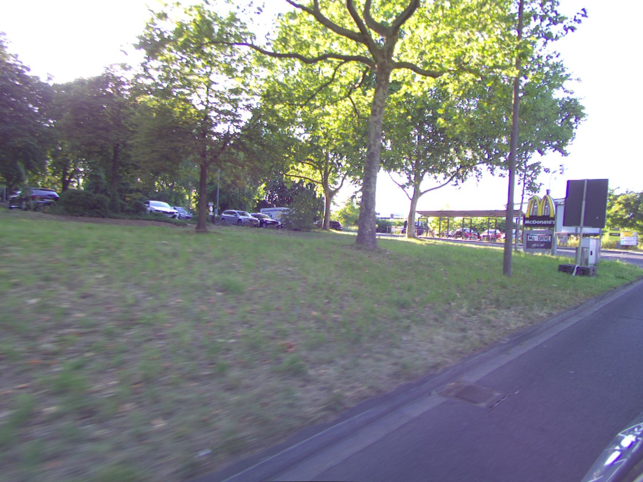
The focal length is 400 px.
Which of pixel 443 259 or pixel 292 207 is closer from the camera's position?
pixel 443 259

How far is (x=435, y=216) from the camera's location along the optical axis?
53.9 metres

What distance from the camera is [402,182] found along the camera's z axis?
33.2 m

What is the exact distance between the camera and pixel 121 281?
5356 mm

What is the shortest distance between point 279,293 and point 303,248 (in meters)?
3.86

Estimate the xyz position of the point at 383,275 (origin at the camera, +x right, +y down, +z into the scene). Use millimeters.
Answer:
(1321, 706, 8551)

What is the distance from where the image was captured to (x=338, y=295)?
22.0 ft

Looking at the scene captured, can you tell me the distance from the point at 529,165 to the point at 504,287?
15228 mm

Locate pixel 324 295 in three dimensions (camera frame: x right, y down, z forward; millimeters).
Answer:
(53, 844, 6496)

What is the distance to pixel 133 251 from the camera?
6664 mm

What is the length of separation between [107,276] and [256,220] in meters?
29.3

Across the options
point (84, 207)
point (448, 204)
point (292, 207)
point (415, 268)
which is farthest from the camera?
point (448, 204)

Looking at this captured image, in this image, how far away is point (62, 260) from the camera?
5.63 metres

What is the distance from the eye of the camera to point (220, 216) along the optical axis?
36321 mm

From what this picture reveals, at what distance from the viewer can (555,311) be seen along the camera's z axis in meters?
7.42

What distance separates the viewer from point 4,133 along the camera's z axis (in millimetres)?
32186

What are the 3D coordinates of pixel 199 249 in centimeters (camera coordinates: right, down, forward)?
(-238, 17, 775)

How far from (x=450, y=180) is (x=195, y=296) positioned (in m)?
38.3

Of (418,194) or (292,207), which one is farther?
(292,207)

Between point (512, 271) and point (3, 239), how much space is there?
1167 cm

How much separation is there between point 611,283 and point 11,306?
537 inches

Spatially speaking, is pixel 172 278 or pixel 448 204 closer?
pixel 172 278

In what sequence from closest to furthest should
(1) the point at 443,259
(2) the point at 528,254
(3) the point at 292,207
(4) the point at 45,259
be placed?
1. (4) the point at 45,259
2. (1) the point at 443,259
3. (2) the point at 528,254
4. (3) the point at 292,207
